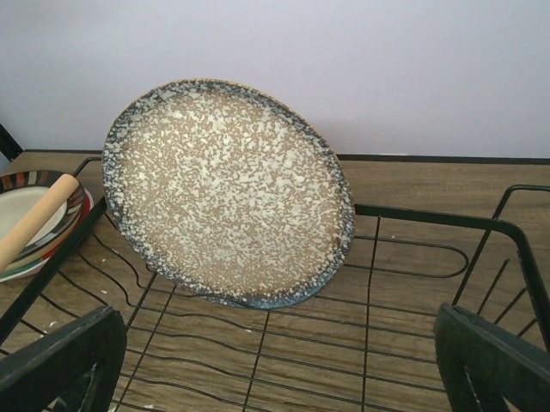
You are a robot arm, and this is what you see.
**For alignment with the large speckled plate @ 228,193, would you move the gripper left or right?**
Horizontally, the large speckled plate @ 228,193 is offset from the gripper to the left.

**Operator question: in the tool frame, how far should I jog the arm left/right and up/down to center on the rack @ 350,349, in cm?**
Aligning the claw with the rack @ 350,349 in the gripper's own frame takes 8.4 centimeters to the right and 24.1 centimeters down.

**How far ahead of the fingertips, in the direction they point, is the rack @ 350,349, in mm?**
The along-axis distance from the fingertips to the rack @ 350,349 works out to 207 millimeters.

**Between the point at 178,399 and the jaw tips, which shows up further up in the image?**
The jaw tips are further up in the image.

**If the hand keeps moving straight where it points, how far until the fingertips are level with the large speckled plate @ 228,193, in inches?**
Looking down the gripper's axis, the fingertips are behind the large speckled plate @ 228,193 by 9.7 inches.

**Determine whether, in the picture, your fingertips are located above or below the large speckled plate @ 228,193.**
The fingertips appear below the large speckled plate @ 228,193 in the picture.

